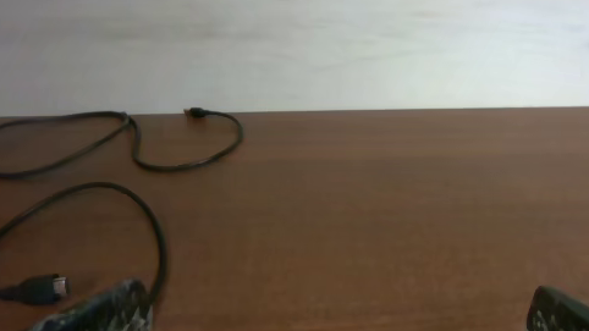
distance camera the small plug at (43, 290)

About 29.3 cm from the camera.

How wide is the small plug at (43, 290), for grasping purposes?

I'd estimate 2.2 cm.

